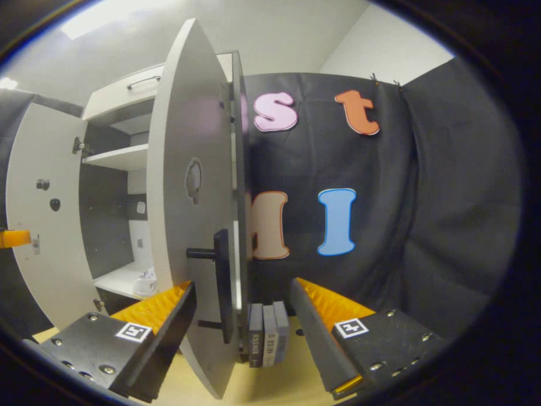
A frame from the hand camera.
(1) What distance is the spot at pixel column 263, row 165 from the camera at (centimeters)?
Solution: I'd estimate 69 centimeters.
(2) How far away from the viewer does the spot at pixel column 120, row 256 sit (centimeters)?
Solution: 54 centimeters, roughly.
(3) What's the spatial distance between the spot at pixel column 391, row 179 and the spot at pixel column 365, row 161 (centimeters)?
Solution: That's roughly 14 centimeters.
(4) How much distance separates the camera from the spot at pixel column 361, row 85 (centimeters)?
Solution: That's 69 centimeters.
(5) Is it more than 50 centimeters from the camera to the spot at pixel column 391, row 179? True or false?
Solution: True.
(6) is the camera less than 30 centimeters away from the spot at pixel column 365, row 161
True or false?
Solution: False.
